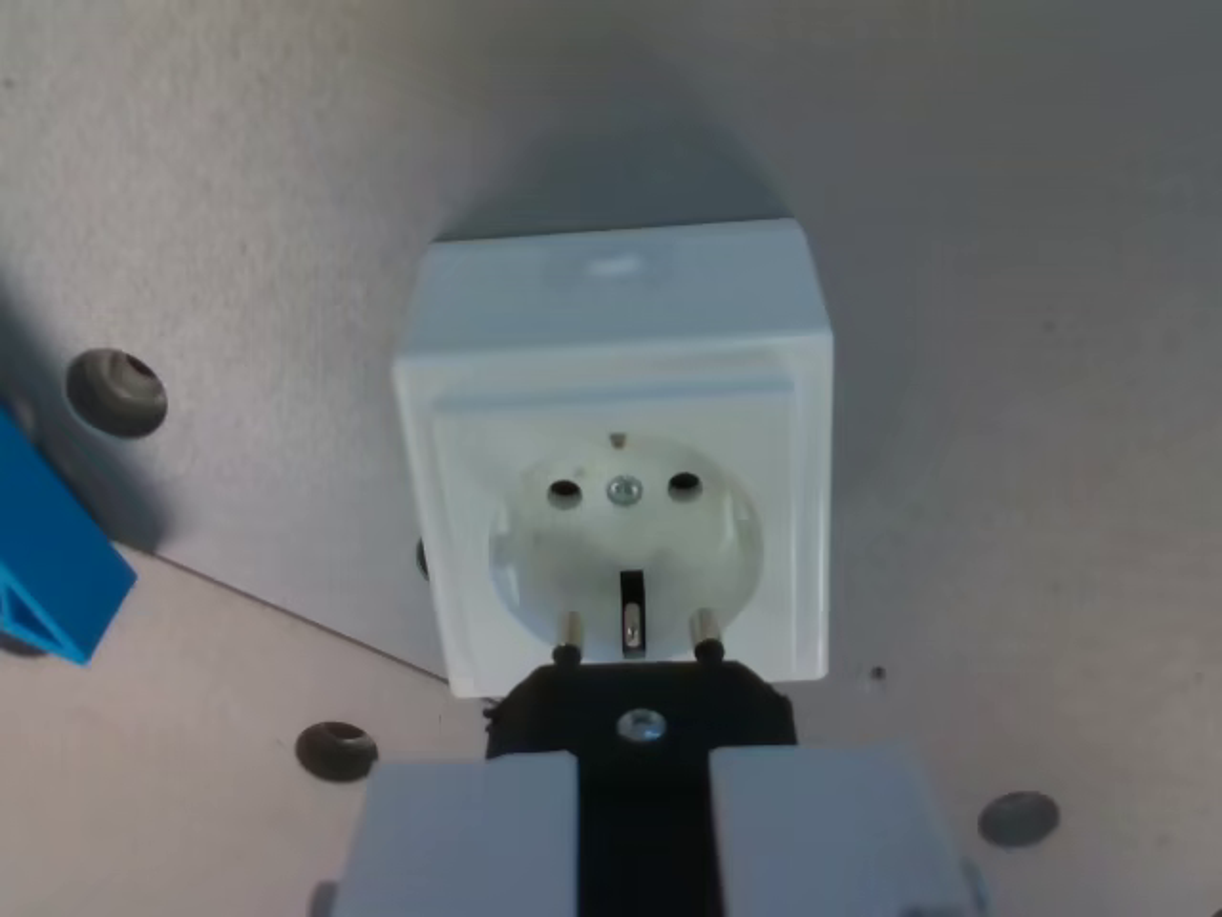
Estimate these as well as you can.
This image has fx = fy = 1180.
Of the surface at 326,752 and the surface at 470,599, the surface at 326,752 is lower.
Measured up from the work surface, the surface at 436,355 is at 1.7 inches.
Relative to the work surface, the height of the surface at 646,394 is 1.9 inches.
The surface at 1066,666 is 0.0 inches above the work surface.
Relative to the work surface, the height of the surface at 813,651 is 1.9 inches.
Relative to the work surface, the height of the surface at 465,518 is 1.9 inches.
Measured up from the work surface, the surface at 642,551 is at 1.3 inches.
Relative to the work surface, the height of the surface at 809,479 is 1.9 inches.
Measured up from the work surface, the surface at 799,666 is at 1.9 inches.
